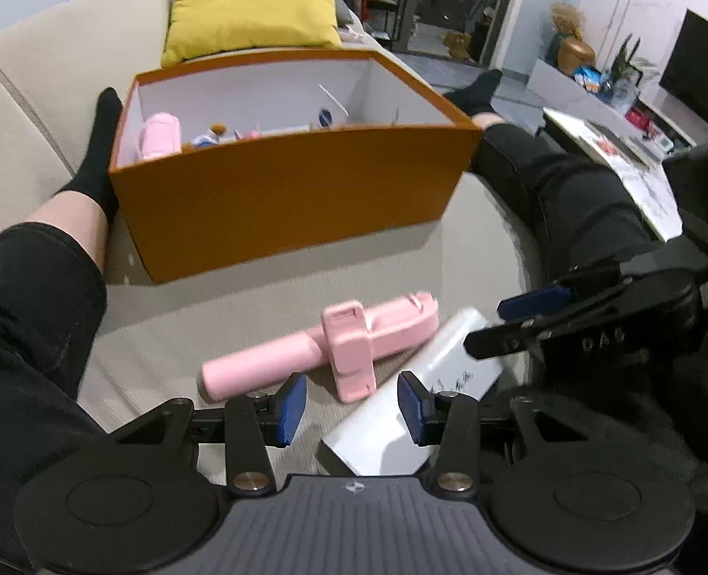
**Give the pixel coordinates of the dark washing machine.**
I'd need a view that shows the dark washing machine, and this one doesn't.

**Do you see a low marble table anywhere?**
yep

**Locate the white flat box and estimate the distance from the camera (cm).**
column 384, row 425, 20.4 centimeters

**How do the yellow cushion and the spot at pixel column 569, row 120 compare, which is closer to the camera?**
The closer one is the yellow cushion.

